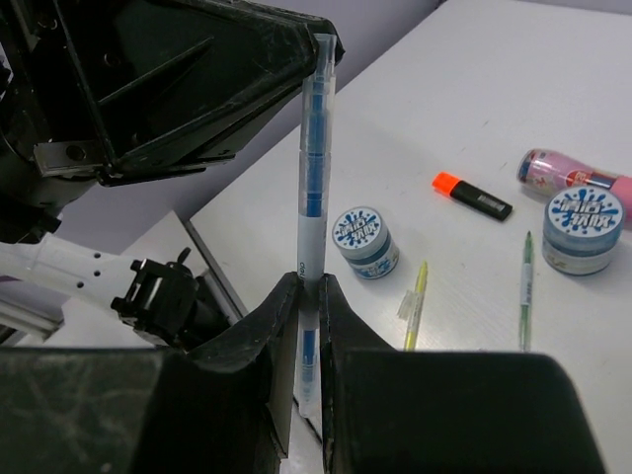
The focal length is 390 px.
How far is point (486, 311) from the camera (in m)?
0.410
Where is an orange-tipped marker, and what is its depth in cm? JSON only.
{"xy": [472, 196], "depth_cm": 47.8}
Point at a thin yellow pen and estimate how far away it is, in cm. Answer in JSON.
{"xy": [415, 296], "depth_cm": 44.5}
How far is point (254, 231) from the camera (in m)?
0.621
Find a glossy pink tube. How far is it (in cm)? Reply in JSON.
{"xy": [568, 176], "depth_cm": 41.3}
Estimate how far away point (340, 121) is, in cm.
68.8
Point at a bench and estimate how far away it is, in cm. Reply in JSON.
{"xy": [513, 89], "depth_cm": 56.8}
